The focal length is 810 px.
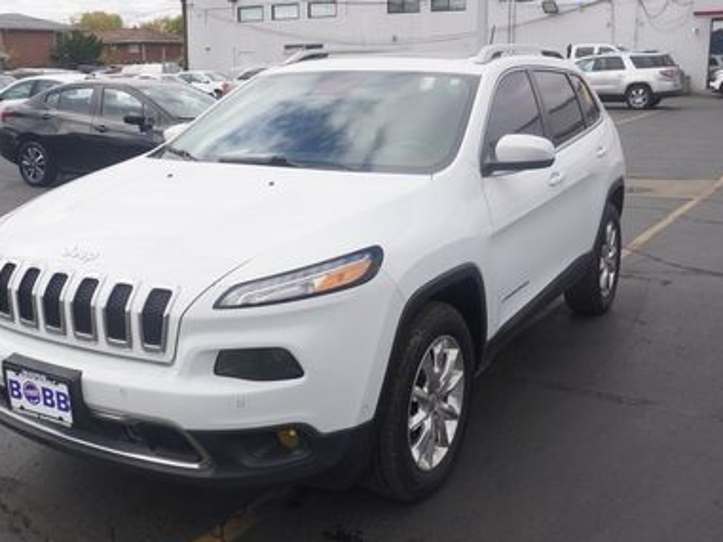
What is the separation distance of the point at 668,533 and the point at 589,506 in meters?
0.31

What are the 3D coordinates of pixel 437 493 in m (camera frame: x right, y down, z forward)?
(0.31, 0.93, 3.40)

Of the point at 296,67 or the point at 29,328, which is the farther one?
the point at 296,67

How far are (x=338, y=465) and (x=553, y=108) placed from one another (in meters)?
2.94

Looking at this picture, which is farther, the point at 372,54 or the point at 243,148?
the point at 372,54

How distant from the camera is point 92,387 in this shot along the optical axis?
2.73 m

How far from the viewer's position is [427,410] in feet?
10.9

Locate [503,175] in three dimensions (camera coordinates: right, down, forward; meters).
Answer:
(0.67, -0.45, 3.84)

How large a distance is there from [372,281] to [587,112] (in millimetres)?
3289

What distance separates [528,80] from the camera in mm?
4667

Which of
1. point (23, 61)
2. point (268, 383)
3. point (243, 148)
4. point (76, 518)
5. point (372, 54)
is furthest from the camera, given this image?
point (23, 61)

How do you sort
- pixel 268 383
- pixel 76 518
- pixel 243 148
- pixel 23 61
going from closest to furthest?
pixel 268 383 < pixel 76 518 < pixel 243 148 < pixel 23 61

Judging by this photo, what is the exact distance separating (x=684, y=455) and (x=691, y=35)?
33895 mm

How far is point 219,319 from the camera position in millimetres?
2648

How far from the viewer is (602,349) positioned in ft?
16.8

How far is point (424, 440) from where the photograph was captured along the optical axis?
3.33 metres

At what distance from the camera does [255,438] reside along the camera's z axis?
2711 millimetres

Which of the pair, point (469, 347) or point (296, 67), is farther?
point (296, 67)

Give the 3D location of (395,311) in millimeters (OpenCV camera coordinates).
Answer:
(122, 146, 2924)

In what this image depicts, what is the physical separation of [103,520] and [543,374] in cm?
260

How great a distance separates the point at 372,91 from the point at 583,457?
6.67ft

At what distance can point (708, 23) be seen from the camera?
108ft

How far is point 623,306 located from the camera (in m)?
6.05
